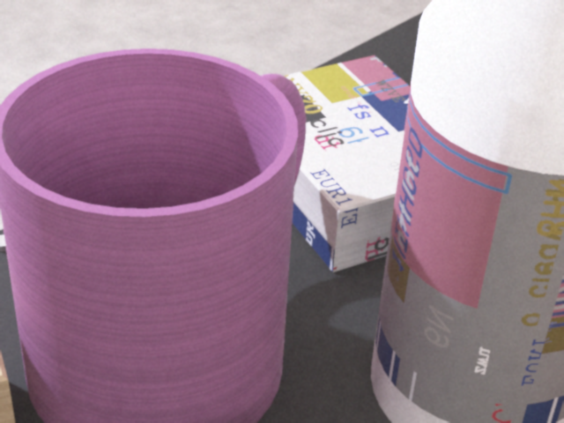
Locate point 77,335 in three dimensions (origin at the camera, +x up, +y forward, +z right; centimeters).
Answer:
(-3.3, 27.6, -5.4)

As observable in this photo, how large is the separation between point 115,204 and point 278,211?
0.085 meters

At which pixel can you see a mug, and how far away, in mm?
[153,273], 259 mm

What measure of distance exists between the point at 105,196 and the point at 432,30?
13.0cm

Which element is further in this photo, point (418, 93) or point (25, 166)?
point (25, 166)

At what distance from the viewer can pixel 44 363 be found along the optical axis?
11.55 inches

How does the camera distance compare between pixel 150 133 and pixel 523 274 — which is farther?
pixel 150 133

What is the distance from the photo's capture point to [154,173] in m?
0.336

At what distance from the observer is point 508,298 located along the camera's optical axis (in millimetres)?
268

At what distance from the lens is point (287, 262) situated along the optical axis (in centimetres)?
30.0

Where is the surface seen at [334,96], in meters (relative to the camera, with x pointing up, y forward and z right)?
(0.046, 0.415, 0.021)

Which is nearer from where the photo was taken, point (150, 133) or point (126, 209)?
point (126, 209)

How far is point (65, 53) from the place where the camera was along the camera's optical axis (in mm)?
1743

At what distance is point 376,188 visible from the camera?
1.205 ft

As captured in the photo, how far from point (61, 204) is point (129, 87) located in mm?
75

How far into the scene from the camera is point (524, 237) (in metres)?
0.256

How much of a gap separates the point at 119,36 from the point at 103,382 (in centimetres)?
157.0

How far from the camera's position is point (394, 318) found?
301mm
